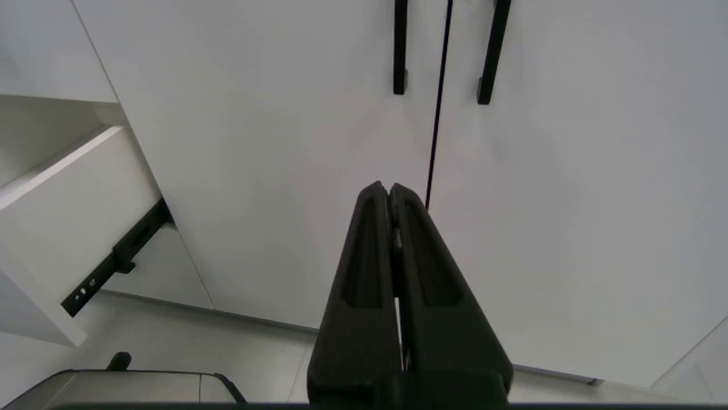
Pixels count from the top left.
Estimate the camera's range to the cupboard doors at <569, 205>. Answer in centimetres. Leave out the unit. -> 41.1
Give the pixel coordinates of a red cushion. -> Not in this picture.
